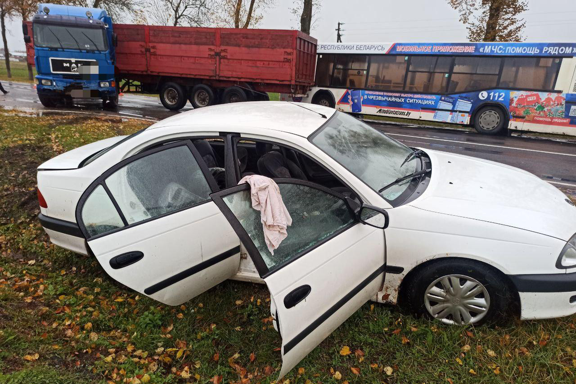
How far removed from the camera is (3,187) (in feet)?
15.9

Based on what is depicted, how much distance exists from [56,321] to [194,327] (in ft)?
3.58

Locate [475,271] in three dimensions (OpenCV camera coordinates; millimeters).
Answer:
(1233, 521, 2377)

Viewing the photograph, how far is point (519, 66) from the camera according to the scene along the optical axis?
11.5 metres

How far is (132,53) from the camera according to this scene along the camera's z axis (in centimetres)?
1390

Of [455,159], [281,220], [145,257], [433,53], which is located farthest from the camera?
[433,53]

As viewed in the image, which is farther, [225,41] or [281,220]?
[225,41]

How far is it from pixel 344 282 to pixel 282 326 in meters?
0.55

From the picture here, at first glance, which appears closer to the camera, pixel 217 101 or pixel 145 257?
pixel 145 257

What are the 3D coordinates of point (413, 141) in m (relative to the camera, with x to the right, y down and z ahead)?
(3.41, -1.38, 9.84)

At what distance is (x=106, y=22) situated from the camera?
1257 centimetres

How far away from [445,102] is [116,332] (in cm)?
1269

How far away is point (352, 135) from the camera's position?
3168 millimetres

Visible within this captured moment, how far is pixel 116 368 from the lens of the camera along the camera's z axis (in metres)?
2.42

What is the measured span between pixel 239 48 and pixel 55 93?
20.7 ft

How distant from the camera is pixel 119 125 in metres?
9.23

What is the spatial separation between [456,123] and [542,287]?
37.5 ft

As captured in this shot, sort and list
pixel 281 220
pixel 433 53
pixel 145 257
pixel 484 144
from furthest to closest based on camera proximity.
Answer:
pixel 433 53 → pixel 484 144 → pixel 145 257 → pixel 281 220

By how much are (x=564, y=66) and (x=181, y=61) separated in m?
12.7

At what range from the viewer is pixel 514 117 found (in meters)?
11.7

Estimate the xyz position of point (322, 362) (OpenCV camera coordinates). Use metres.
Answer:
(0.23, 1.14, 2.43)

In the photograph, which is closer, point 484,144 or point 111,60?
point 484,144

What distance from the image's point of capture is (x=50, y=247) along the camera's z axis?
12.6 ft
